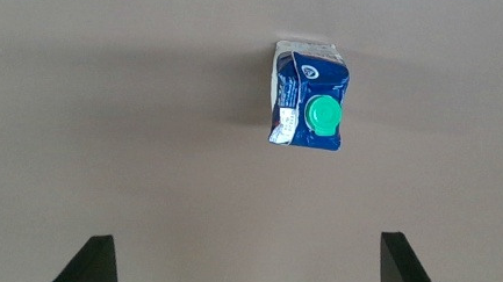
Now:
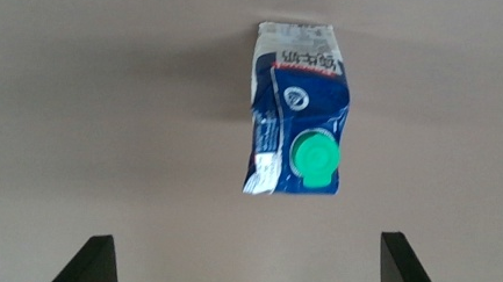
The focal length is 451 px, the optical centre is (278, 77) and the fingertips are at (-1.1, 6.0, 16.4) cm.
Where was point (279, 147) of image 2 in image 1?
[297, 104]
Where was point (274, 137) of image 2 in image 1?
[294, 96]
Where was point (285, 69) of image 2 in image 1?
[301, 55]
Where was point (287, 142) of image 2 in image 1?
[303, 101]
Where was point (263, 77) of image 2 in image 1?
[285, 60]
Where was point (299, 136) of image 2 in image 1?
[311, 98]
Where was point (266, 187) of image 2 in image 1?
[286, 137]
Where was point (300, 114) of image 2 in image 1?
[312, 81]
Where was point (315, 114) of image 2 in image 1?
[324, 81]
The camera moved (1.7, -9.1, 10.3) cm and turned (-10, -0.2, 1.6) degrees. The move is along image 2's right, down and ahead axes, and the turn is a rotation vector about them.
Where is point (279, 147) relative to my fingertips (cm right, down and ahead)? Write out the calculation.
Same point in image 1: (297, 104)
Lens distortion: small
With the camera's turn undone = (297, 104) rotated by (10, 0.2, -1.6) degrees = (298, 24)
Shift in y = 24 - 147 = -123 px
Pixels from centre = 24 - 77 = -53 px
Depth = (focal length * move down - pixels from centre * move ahead) / shift = (451 * (-9.1) - (-53) * 10.3) / (-123) = (-4104.1 - (-545.9)) / (-123) = -3558.2 / (-123) = 28.9 cm
Right of the camera = (x - centre x) * depth / focal length = (279 - 278) * 28.9 / 451 = 0.1 cm
Down from the camera = (y - centre y) * depth / focal length = (147 - 77) * 28.9 / 451 = 4.5 cm
From the fingertips = (right, down, depth) - fingertips = (0.1, 4.5, 28.9) - (-1.1, 6.0, 16.4) = (1.2, -1.5, 12.5) cm
Is that point where the fingertips would close? no
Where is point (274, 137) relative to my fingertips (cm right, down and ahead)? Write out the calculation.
Same point in image 1: (294, 96)
Lens distortion: small
With the camera's turn undone = (294, 96) rotated by (10, 0.2, -1.6) degrees = (295, 16)
Shift in y = 16 - 137 = -121 px
Pixels from centre = 16 - 77 = -61 px
Depth = (focal length * move down - pixels from centre * move ahead) / shift = (451 * (-9.1) - (-61) * 10.3) / (-121) = (-4104.1 - (-628.3)) / (-121) = -3475.8 / (-121) = 28.7 cm
Right of the camera = (x - centre x) * depth / focal length = (274 - 278) * 28.7 / 451 = -0.3 cm
Down from the camera = (y - centre y) * depth / focal length = (137 - 77) * 28.7 / 451 = 3.8 cm
From the fingertips = (right, down, depth) - fingertips = (-0.3, 3.8, 28.7) - (-1.1, 6.0, 16.4) = (0.8, -2.2, 12.3) cm
Is that point where the fingertips would close? no
